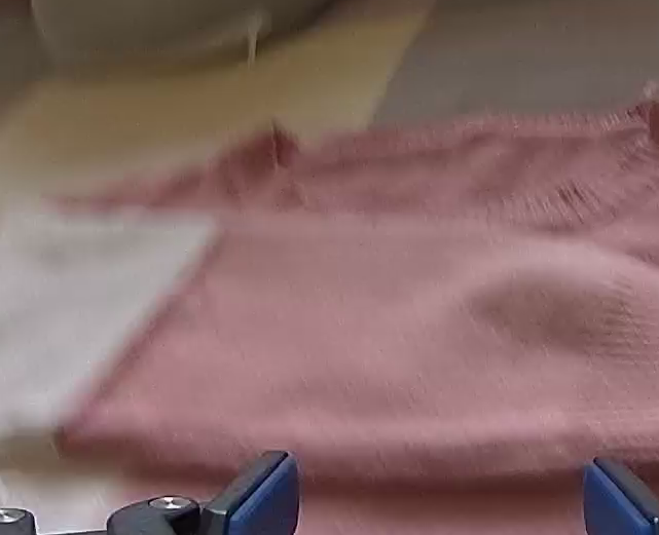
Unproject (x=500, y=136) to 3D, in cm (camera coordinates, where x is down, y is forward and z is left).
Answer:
(-5.6, 31.3, -7.1)

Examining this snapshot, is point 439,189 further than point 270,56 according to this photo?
No

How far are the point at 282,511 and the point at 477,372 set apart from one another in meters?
0.116

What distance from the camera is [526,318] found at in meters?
0.230

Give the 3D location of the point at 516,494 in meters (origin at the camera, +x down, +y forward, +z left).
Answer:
(0.059, 0.188, -0.047)

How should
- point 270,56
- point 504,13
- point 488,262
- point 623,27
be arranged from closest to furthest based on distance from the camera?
point 488,262 → point 623,27 → point 504,13 → point 270,56

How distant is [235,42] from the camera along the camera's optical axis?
49.5 centimetres

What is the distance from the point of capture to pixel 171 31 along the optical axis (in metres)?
0.512

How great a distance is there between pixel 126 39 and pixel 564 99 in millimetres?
337

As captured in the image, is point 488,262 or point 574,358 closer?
point 574,358

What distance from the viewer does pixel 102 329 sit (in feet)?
0.992

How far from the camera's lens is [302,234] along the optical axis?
1.010 feet

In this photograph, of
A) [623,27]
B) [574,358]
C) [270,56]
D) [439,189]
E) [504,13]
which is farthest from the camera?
[270,56]

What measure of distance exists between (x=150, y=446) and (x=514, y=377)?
0.118 m

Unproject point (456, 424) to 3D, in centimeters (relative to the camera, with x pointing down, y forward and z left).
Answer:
(4.4, 21.0, -3.5)

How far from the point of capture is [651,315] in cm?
21.1

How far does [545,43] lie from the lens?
38.1 cm

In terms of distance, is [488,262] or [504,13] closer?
[488,262]

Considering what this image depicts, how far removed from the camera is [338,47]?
0.456m

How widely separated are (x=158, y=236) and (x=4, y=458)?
12.2 cm

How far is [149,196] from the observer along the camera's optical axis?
1.237ft

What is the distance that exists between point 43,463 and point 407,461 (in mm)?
138

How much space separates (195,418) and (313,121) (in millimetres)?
193
